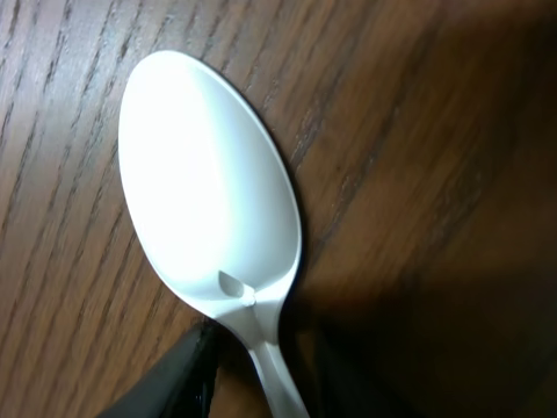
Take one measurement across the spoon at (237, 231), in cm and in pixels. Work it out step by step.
Physical span ≈ 3.5 cm
Endpoints: (150, 261), (297, 212)
Span in the image = √((297 - 150)² + (261 - 212)²) = 155 px
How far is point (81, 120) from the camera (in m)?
0.083
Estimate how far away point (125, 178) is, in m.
0.081
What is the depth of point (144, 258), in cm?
9.2
